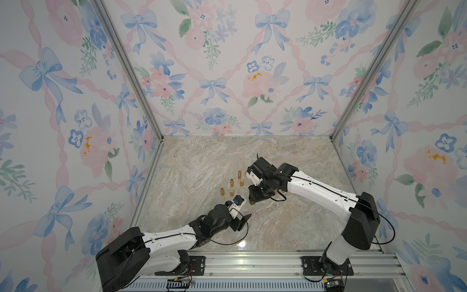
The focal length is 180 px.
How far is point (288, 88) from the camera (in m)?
1.001
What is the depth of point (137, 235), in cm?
46.1
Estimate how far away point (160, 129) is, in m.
1.221
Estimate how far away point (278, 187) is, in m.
0.573
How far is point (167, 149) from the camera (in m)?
1.171
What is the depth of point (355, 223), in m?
0.430
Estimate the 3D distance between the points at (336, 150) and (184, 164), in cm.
99.7
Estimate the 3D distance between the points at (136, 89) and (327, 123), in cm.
115.9
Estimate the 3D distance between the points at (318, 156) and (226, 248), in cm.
75.7
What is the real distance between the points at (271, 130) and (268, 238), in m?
0.689
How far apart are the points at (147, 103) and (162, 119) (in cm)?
13.8
